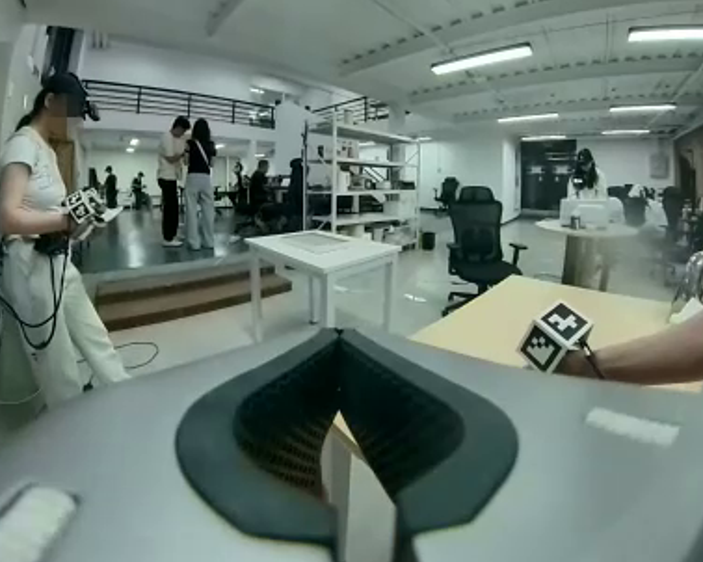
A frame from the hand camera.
Need to know the nearer one: point (283, 211) or point (348, 73).
Point (348, 73).

How far back from the lens is point (374, 287)? Answer in meters.
3.15 m.

checking depth order, point (311, 209) or point (358, 268) nearer the camera?
Point (358, 268).

Tell me the distance from the camera to point (108, 12). Answer in meters.
1.20 m.

